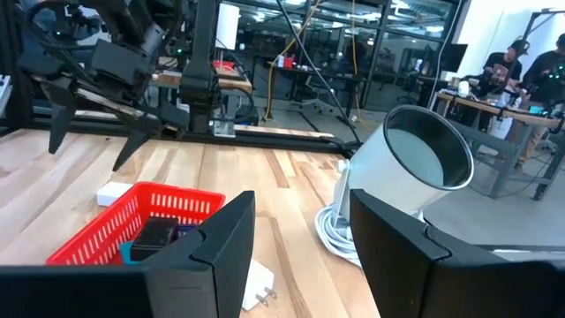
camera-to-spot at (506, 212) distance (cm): 266
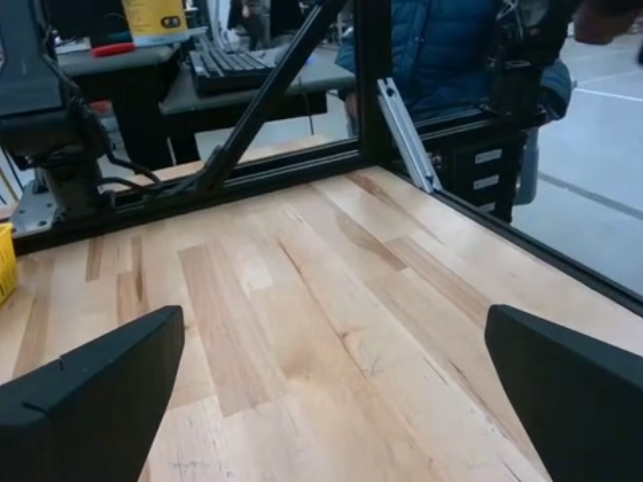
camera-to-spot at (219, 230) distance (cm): 45
